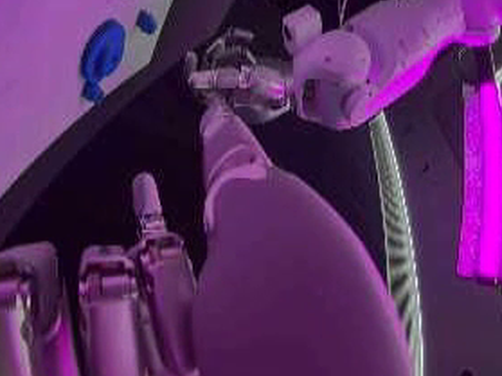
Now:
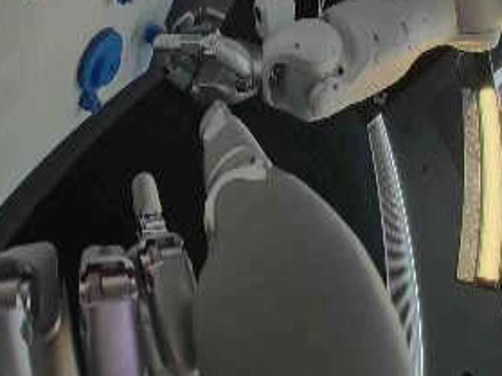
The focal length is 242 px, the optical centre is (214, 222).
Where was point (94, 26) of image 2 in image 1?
[97, 16]
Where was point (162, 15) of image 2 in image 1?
[165, 8]
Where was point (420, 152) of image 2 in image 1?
[421, 150]
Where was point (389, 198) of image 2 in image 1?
[391, 198]
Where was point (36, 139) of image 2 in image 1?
[40, 127]
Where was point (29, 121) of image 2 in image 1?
[33, 108]
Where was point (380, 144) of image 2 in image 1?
[382, 142]
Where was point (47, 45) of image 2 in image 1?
[52, 34]
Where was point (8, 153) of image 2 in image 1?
[12, 139]
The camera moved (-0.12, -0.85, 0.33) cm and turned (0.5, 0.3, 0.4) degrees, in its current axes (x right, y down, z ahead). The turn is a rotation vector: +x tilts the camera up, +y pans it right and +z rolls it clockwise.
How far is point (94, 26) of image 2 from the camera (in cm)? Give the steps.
Match in image 1: (97, 16)
Lens distortion: too large to triangulate
Depth by eye ~ 18.2 cm
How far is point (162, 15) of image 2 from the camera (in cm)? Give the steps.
Match in image 1: (165, 8)
Lens distortion: too large to triangulate
Depth by eye ~ 29.5 cm
